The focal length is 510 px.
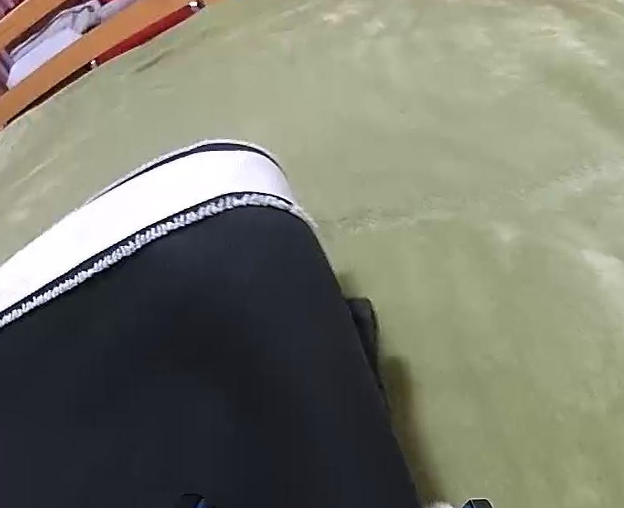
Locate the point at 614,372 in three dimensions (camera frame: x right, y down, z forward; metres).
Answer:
(0.098, 0.034, 0.142)

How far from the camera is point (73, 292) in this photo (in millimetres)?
161

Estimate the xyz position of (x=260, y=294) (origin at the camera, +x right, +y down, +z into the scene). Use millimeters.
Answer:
(-14, 11, 136)

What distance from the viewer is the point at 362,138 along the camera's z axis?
320mm

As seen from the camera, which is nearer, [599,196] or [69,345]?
[69,345]

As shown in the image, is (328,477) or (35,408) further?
(35,408)

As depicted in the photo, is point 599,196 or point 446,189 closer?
point 599,196

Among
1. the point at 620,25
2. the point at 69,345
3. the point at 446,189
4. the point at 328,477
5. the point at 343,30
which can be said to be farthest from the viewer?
the point at 343,30

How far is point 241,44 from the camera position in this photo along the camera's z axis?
0.647 metres

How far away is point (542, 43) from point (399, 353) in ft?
0.983

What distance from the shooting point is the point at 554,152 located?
0.240 metres

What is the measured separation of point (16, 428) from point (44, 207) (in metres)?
0.437

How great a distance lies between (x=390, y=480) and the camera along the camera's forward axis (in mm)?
100

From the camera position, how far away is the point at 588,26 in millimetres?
351

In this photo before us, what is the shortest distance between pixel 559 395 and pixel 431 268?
80 mm

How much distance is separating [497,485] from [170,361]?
10.1 cm

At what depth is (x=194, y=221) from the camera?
157mm

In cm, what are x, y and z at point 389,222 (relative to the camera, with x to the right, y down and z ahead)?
(3.7, -1.6, 24.4)

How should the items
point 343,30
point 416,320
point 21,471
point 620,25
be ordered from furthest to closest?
point 343,30, point 620,25, point 416,320, point 21,471

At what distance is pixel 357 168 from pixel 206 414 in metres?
0.202

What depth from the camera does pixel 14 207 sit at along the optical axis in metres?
0.590

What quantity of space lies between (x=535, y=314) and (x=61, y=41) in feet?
6.790

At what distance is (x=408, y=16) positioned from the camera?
49.5 centimetres
